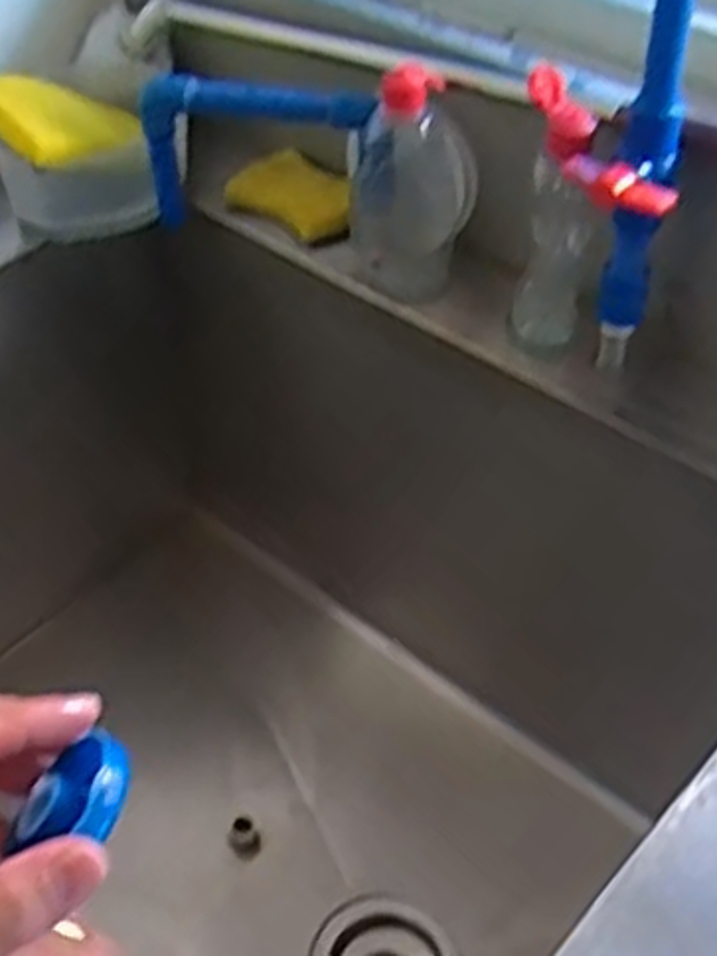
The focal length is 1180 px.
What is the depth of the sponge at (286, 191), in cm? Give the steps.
Opposite edges: (232, 175), (348, 232)
True size ≈ 9.6 cm
Apparent size = √((348 - 232)² + (232 - 175)²) = 129 px
Depth = focal length × true size / apparent size = 1180 × 9.6 / 129 = 87.8 cm
